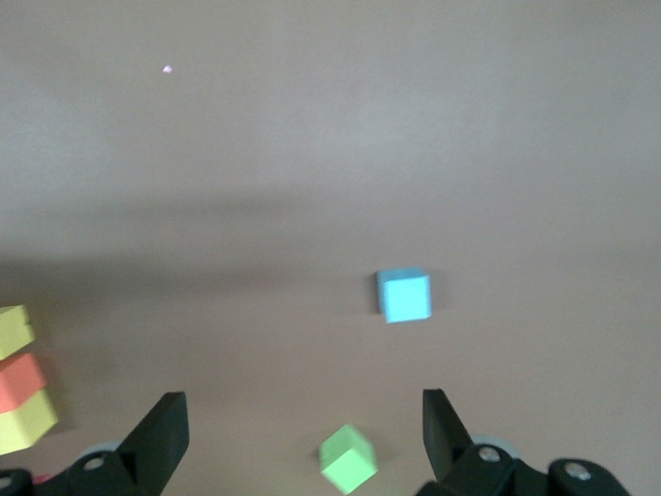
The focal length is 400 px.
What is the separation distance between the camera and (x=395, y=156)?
572mm

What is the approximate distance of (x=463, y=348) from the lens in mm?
641

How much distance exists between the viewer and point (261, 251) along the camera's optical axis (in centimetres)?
59.1

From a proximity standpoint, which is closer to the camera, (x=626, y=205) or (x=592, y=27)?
(x=592, y=27)

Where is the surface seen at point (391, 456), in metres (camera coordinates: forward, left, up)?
(0.676, -0.100, -0.351)

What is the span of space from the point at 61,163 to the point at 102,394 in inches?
14.09

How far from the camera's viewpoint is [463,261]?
610 mm

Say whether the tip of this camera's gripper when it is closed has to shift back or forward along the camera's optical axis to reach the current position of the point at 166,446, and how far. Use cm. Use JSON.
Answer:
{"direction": "back", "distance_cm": 3.4}

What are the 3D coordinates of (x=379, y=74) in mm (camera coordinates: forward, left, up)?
(548, -64, 240)

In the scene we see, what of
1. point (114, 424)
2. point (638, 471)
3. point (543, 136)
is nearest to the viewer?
point (543, 136)

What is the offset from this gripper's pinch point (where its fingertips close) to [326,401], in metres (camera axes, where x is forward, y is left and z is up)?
(0.484, -0.001, -0.187)

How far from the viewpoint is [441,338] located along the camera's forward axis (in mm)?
635

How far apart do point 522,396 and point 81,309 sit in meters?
0.717

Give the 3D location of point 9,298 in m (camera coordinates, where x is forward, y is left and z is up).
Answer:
(0.590, 0.481, -0.072)

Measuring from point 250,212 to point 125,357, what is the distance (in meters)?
0.303

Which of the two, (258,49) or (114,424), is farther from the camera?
(114,424)

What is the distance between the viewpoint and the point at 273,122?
55.4 centimetres

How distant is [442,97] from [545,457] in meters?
0.629

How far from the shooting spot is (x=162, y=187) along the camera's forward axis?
1.855 ft

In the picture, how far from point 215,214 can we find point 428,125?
0.329 metres

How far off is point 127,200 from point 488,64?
1.779 ft

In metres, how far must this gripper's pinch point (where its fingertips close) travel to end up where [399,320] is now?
0.418

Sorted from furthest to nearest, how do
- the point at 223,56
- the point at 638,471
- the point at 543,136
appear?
the point at 638,471 > the point at 543,136 > the point at 223,56

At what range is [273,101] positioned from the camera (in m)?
0.549

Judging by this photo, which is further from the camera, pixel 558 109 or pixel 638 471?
pixel 638 471

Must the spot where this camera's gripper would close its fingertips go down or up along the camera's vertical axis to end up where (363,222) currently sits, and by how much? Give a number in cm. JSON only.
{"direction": "up", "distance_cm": 9.9}

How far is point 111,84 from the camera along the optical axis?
21.05 inches
